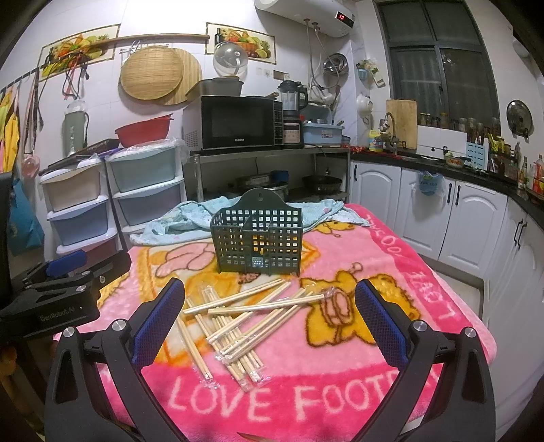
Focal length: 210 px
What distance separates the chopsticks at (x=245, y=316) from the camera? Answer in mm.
~302 mm
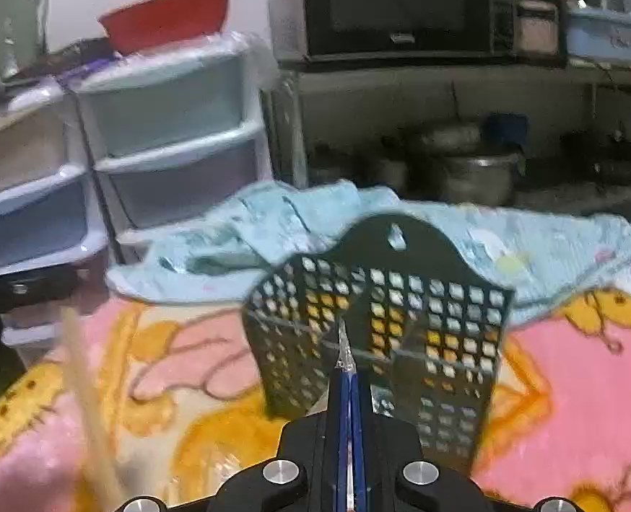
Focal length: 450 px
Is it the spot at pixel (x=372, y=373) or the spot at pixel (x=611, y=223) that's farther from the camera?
the spot at pixel (x=611, y=223)
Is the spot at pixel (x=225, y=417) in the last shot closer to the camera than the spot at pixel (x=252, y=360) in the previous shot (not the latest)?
no
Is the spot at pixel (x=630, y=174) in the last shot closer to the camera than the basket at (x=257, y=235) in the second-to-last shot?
no
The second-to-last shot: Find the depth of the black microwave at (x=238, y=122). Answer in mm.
~907 mm
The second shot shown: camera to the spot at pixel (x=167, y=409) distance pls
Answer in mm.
~374 mm
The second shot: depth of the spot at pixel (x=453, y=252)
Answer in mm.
~287 mm
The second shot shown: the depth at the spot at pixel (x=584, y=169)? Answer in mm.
~1155 mm
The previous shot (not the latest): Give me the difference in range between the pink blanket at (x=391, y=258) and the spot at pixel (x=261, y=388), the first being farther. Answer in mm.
~228 mm
